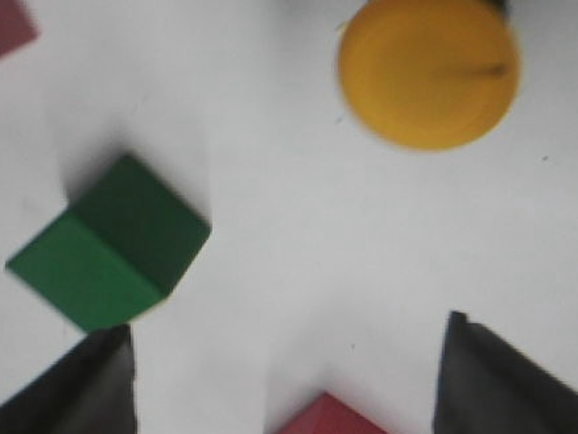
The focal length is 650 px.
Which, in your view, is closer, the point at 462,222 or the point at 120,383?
the point at 120,383

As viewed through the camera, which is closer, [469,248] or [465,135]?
[465,135]

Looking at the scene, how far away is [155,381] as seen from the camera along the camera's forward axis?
33.9 cm

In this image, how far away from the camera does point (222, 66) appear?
235mm

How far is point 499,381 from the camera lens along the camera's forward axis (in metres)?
0.092

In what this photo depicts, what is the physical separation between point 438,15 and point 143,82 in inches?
5.54

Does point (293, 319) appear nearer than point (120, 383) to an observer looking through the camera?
No

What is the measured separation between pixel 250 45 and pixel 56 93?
8.8 cm

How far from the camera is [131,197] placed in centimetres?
24.7

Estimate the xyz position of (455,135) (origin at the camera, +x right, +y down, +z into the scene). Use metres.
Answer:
(0.038, -0.019, 0.148)

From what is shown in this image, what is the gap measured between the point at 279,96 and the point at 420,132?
0.094 metres

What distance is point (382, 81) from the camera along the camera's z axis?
0.148 meters

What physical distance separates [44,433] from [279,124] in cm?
17.5

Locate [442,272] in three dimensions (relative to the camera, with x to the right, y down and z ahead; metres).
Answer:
(0.060, 0.022, 0.253)

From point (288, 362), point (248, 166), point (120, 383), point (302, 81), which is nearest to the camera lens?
point (120, 383)

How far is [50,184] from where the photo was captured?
11.42 inches

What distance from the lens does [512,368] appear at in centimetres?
9.5

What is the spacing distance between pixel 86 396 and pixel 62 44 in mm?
193

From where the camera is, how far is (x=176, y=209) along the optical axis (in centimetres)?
25.9

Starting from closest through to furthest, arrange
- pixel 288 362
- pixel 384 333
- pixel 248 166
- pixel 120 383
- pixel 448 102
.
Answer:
pixel 120 383
pixel 448 102
pixel 248 166
pixel 384 333
pixel 288 362

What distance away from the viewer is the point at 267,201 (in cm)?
25.9

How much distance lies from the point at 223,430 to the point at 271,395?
44 millimetres

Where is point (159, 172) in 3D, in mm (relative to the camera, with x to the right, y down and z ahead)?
(-54, -18, 266)
